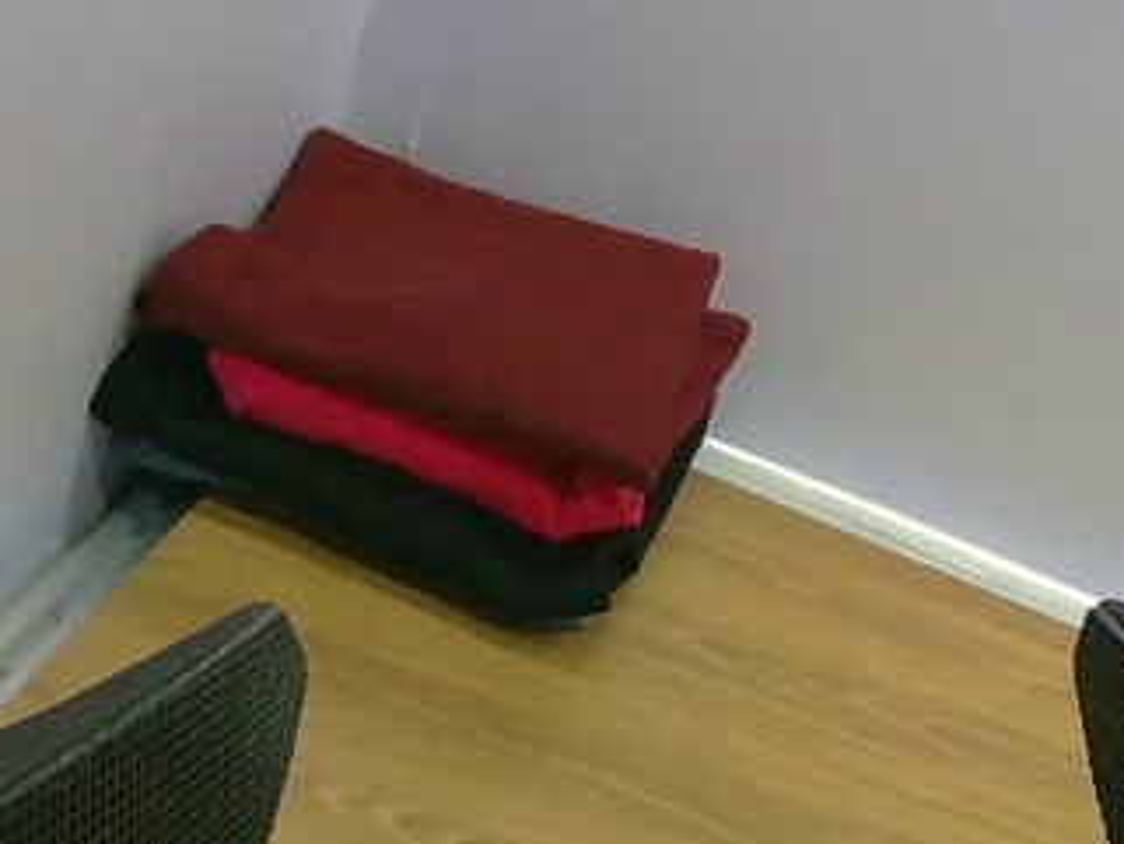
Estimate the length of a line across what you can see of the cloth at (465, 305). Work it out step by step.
Physical span ≈ 21.5 cm
Endpoints: (218, 225), (685, 376)
Span in pixels = sqrt((685 - 218)^2 + (376 - 225)^2) = 491 px
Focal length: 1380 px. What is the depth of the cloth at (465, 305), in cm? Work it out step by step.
Distance = focal length * physical span / span in pixels = 1380 * 21.5 / 491 = 60.4 cm
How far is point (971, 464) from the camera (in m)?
0.79
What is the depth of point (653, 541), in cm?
70.8
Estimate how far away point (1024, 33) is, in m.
0.68
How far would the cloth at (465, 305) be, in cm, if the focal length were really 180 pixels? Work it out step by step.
Distance = focal length * physical span / span in pixels = 180 * 21.5 / 491 = 7.9 cm
